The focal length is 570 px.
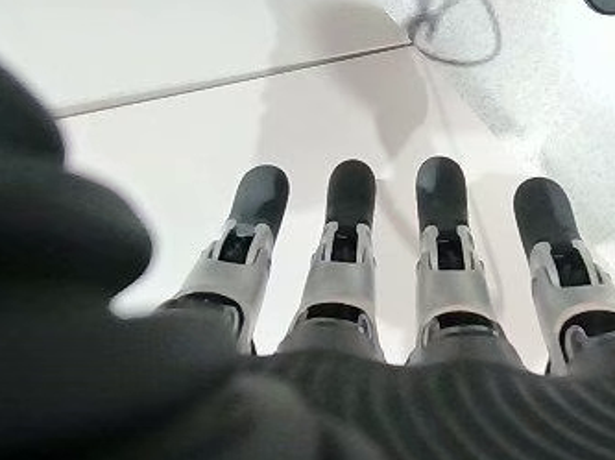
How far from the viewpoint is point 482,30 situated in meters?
0.569

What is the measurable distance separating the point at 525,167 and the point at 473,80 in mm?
108

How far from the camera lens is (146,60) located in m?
0.181

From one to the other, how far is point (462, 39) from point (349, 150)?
0.388 m

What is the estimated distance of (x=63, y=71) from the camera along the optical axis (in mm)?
151

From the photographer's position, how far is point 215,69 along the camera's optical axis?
0.211 m

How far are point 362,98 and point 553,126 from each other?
34.4 centimetres

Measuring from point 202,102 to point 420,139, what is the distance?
0.186 metres

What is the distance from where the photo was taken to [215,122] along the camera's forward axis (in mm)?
189

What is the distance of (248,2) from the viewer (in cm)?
27.5

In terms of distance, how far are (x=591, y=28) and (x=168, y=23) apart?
0.483 metres

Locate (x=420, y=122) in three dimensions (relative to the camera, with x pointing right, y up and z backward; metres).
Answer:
(0.073, 0.070, -0.365)

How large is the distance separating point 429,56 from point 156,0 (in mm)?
440

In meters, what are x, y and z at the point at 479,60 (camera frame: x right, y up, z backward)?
(0.181, 0.179, -0.579)

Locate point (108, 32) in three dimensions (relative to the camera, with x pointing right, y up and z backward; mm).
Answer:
(-59, 60, -175)

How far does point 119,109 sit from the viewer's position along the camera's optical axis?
0.158m

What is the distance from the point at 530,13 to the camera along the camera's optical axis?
1.803 feet

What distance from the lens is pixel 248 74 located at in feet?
0.748
